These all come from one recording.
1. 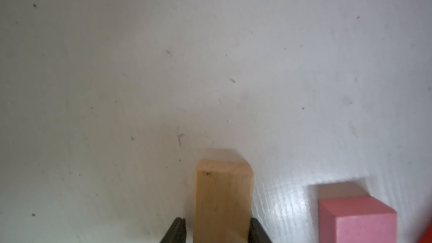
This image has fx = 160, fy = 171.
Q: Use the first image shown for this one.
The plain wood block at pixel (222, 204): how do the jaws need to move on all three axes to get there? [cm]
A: Right 0.3 cm, up 2.6 cm and back 0.8 cm
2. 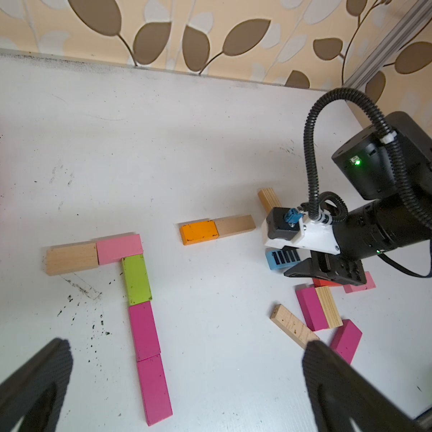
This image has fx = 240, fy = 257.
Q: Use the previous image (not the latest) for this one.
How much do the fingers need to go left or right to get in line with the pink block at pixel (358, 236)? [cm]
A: Right 7.0 cm
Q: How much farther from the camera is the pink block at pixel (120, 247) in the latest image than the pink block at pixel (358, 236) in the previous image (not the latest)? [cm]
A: 25.2 cm
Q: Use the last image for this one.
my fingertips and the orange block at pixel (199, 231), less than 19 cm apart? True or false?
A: False
